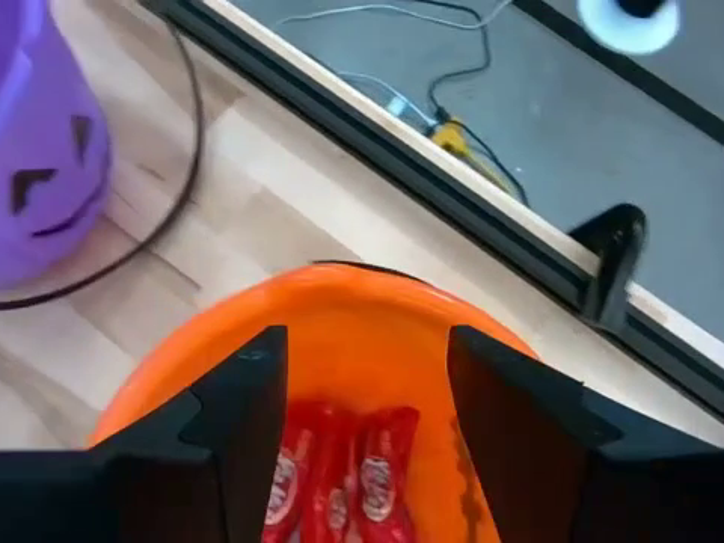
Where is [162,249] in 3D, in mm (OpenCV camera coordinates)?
(-123, -13, 294)

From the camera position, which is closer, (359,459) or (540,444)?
(540,444)

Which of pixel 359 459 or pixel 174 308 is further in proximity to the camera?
pixel 174 308

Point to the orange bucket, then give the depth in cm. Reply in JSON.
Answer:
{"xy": [352, 326], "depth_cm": 18.9}

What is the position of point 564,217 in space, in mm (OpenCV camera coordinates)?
(513, -136, 1272)

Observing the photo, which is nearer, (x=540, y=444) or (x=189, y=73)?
(x=540, y=444)

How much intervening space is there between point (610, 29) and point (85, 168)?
1.578 m

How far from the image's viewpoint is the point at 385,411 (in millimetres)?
266

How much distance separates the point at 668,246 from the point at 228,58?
1.291 meters

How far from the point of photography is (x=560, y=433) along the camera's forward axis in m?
0.068

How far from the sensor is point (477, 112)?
1328mm

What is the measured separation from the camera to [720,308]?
1.250 metres

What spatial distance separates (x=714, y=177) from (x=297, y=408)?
1.501 m

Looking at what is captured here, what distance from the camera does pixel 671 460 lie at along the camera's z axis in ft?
0.176

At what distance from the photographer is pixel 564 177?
4.277ft

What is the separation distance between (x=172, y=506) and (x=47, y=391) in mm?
279

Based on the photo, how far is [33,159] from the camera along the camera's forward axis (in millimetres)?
194

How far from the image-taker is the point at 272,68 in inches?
12.69
